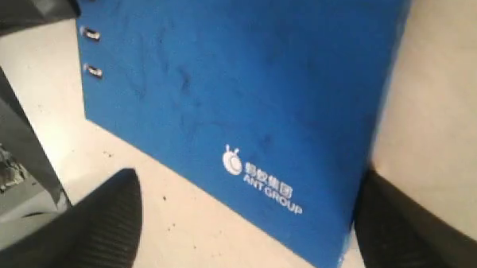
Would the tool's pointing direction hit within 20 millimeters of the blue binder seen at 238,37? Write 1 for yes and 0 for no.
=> 0
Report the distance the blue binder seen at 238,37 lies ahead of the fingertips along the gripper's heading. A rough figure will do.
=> approximately 17 millimeters
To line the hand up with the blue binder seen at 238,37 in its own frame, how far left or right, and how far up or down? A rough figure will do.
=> left 4 millimeters, then up 46 millimeters
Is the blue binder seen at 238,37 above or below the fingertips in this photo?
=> above
